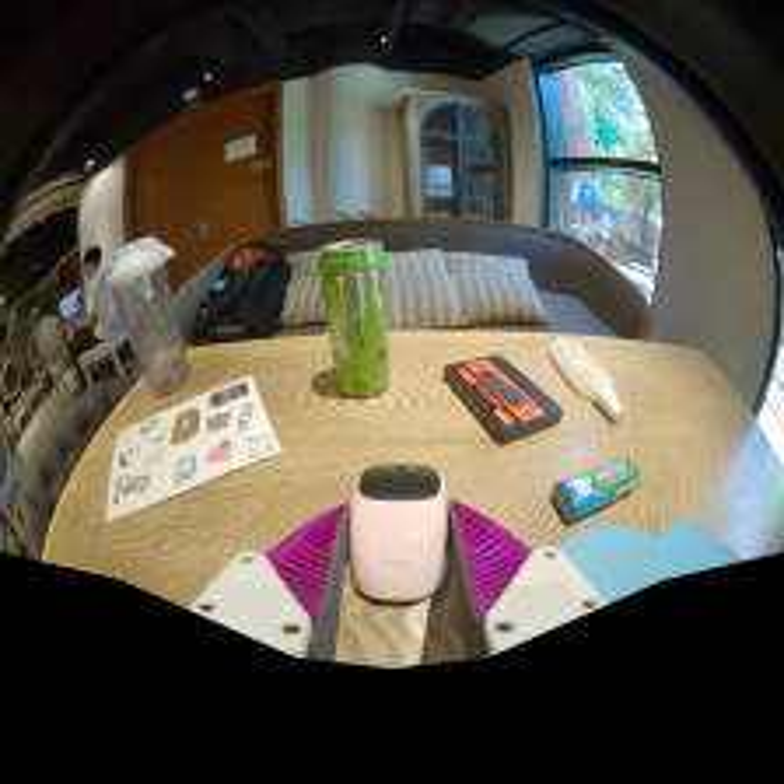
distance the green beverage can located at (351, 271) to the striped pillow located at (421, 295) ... 79cm
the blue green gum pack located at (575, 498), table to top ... 2cm
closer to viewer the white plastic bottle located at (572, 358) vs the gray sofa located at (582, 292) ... The white plastic bottle
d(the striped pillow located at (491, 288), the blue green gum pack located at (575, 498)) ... 95cm
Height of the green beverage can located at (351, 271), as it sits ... 15cm
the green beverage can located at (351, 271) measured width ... 5cm
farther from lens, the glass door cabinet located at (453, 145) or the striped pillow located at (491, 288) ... The glass door cabinet
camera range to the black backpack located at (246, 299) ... 101cm
